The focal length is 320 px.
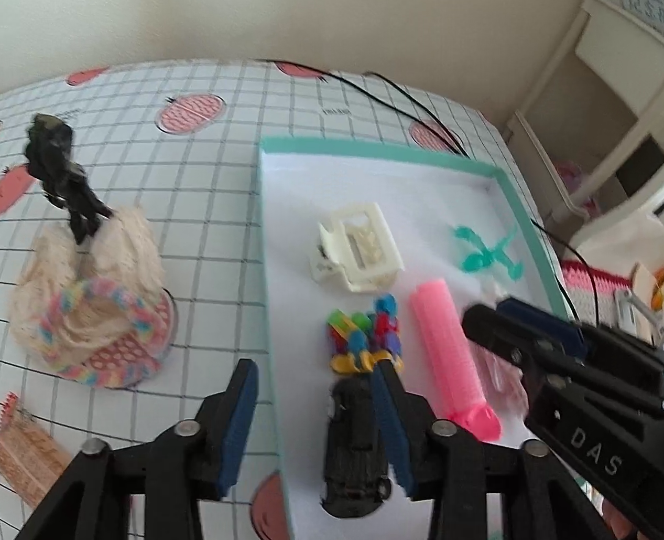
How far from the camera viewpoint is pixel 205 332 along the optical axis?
0.177 m

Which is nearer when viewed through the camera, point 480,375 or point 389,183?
point 480,375

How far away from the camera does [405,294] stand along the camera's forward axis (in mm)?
201

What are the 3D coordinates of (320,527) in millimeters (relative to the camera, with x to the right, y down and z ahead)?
(-4, 135, 130)

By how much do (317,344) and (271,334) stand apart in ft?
0.091

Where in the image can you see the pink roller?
(444, 345)

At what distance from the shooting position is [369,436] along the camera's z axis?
0.450ft

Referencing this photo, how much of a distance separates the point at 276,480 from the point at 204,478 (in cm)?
10.6

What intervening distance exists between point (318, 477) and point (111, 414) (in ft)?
0.386

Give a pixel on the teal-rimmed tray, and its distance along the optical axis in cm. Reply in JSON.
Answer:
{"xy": [270, 292], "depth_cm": 19.7}

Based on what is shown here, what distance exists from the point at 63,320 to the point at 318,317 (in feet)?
0.489

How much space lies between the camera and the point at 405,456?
0.069 metres

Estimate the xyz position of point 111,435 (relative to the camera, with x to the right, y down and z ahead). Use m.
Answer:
(-0.116, 0.088, 0.125)

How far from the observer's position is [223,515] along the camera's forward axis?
12.9 centimetres

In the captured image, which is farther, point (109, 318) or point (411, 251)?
point (411, 251)

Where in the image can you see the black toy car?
(352,455)

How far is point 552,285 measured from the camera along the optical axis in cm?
20.5

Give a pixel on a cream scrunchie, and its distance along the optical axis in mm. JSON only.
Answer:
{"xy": [94, 303], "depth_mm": 133}

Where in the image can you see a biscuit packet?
(29,459)

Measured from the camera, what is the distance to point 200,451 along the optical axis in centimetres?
6.5

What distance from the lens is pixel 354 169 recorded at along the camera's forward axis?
0.255 meters
